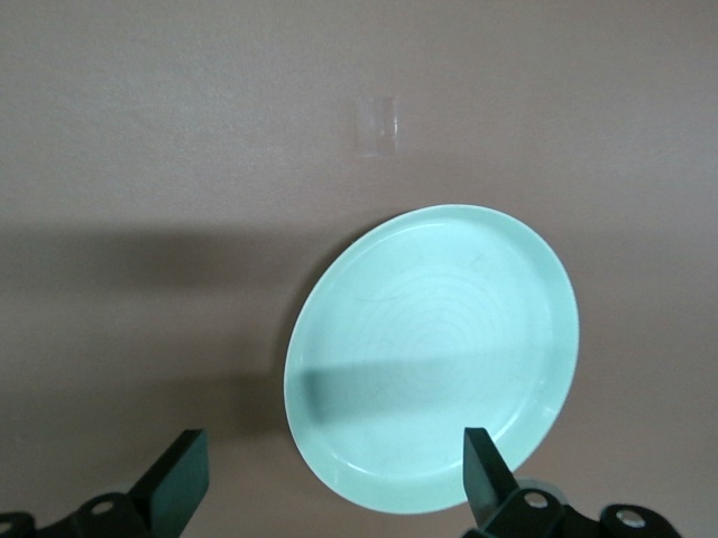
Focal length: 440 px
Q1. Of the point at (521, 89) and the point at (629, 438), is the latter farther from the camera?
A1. yes

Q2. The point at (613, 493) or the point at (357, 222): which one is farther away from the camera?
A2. point at (613, 493)

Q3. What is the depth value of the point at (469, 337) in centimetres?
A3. 26.3

